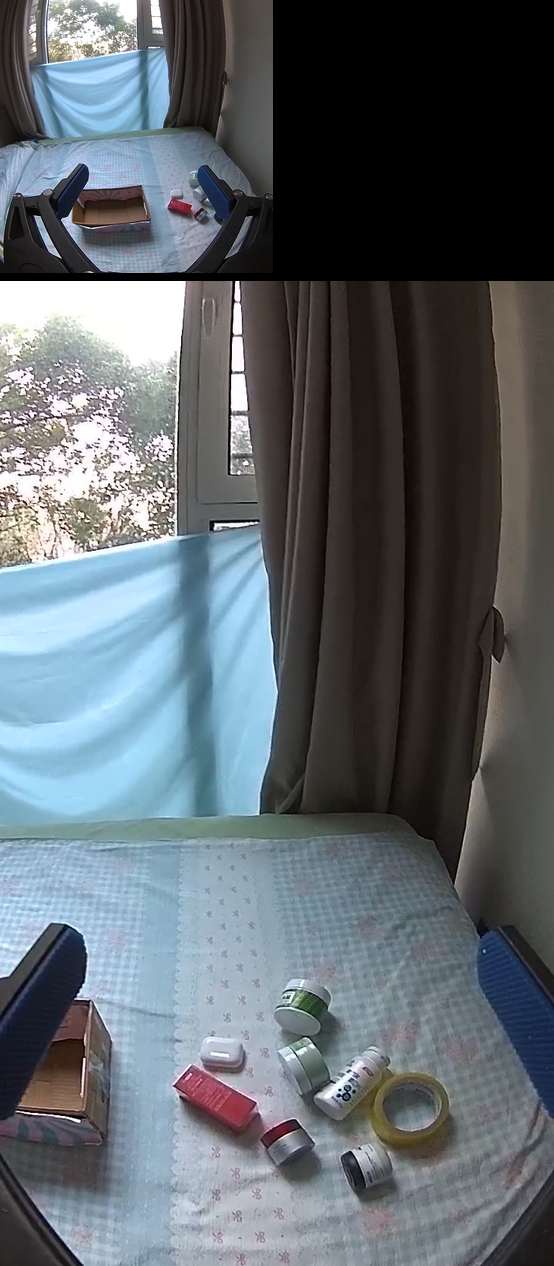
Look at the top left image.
What distance separates the red carton located at (x=179, y=206) from the camera?

48.8cm

Which one is farther, camera-wise: pixel (x=123, y=95) or pixel (x=89, y=201)?

pixel (x=123, y=95)

Can you tell me whether pixel (x=104, y=146) or the case located at (x=176, y=193) is closer to the camera?

the case located at (x=176, y=193)

Compute the depth of pixel (x=181, y=151) in camera coordinates.

81.2cm

Which one's nearer, pixel (x=196, y=80) or pixel (x=127, y=73)?

pixel (x=196, y=80)

